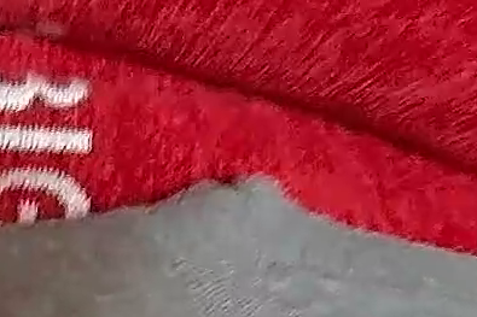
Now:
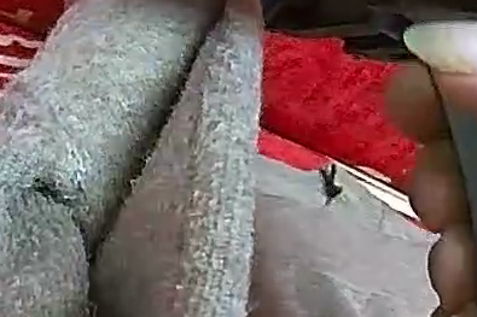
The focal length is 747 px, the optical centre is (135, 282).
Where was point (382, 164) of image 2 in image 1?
out of view
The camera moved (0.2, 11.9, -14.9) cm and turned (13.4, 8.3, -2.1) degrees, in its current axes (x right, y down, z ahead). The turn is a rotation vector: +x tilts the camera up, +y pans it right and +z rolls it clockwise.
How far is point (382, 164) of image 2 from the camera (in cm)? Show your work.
Match in image 1: out of view, so can't triangulate
Depth ~ 44.0 cm
